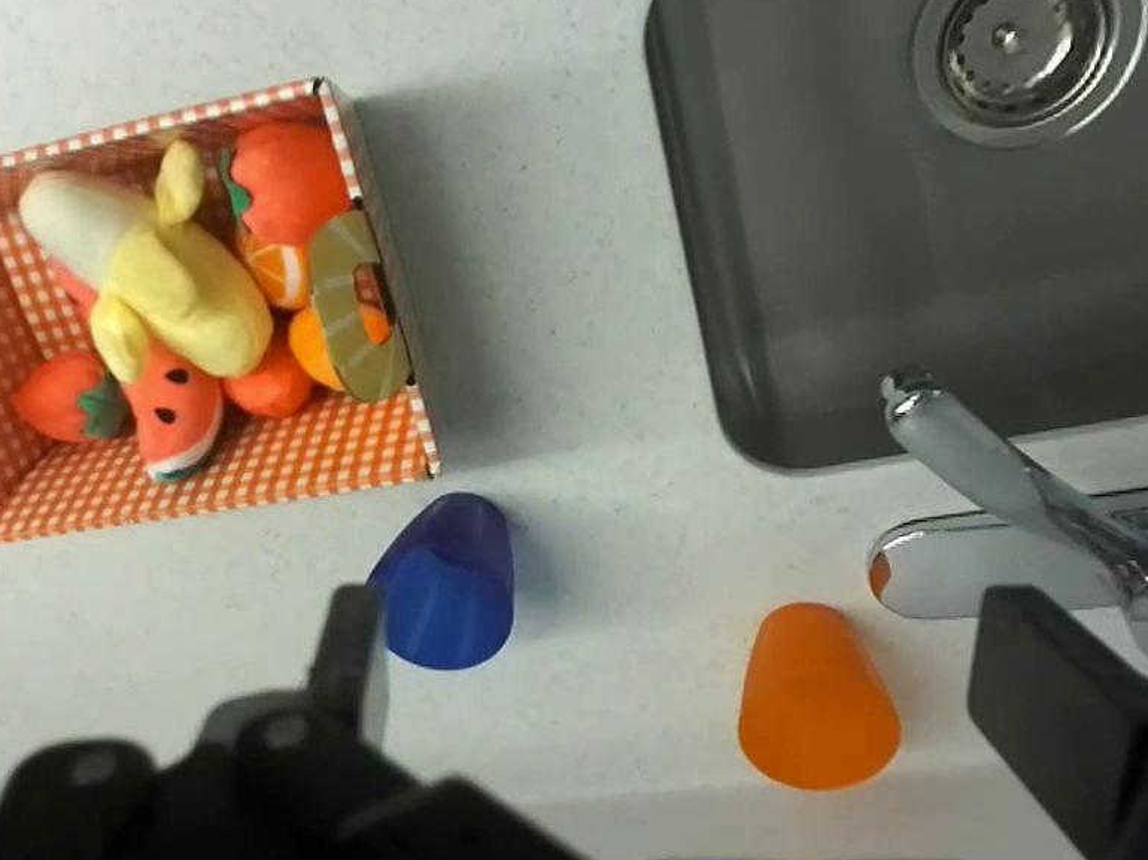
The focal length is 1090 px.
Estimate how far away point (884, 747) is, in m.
0.544
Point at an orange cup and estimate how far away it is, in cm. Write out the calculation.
Location: (817, 701)
Endpoints: (819, 602), (819, 792)
Apparent span = 792 − 602 = 190 px
Real span ≈ 10.1 cm
Depth = focal length × real span / apparent span = 1090 × 10.1 / 190 = 57.9 cm
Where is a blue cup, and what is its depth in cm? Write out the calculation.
Location: (449, 586)
Endpoints: (433, 501), (450, 672)
Apparent span = √((450 − 433)² + (672 − 501)²) = 172 px
Real span ≈ 9.1 cm
Depth = focal length × real span / apparent span = 1090 × 9.1 / 172 = 57.7 cm
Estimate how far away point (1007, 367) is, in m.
0.657
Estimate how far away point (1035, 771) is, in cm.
14.3
